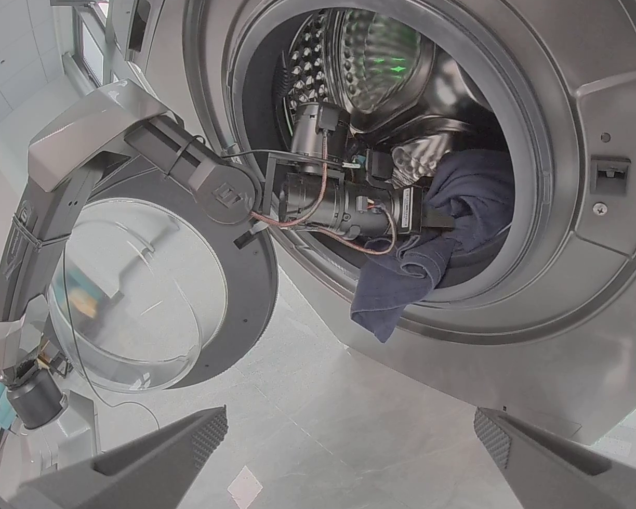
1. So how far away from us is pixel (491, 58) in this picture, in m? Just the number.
0.099
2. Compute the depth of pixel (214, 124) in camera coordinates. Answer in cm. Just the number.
32.2
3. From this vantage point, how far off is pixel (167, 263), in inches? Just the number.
14.4
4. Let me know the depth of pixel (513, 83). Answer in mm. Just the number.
100
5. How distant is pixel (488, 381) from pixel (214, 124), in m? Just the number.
0.507
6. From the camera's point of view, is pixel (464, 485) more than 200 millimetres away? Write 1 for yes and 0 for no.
1
